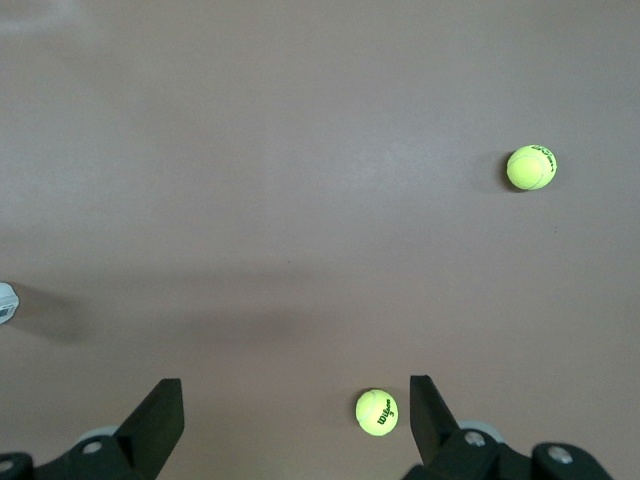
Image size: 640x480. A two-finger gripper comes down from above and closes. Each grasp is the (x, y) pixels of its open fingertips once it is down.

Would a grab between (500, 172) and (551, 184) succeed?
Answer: Yes

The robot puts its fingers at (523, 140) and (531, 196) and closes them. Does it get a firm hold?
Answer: Yes

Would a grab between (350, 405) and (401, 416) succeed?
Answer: Yes

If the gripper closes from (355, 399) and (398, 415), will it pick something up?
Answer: Yes

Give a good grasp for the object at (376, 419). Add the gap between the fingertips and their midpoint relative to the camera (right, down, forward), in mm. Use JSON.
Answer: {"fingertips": [[350, 413], [402, 404]], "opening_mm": 86, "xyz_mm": [88, 272, 626]}

